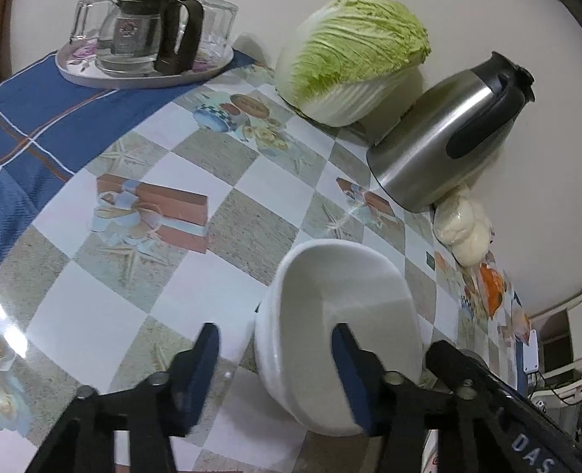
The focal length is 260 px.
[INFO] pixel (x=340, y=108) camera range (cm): 28.9
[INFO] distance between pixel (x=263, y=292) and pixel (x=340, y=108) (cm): 23.9
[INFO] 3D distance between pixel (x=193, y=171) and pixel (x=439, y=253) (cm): 34.1
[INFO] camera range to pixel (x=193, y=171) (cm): 20.1
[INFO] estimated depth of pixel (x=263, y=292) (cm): 18.1
